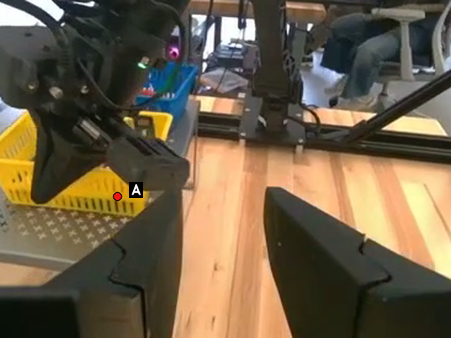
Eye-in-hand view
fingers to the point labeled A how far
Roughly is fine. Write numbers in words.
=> Twenty-five centimetres
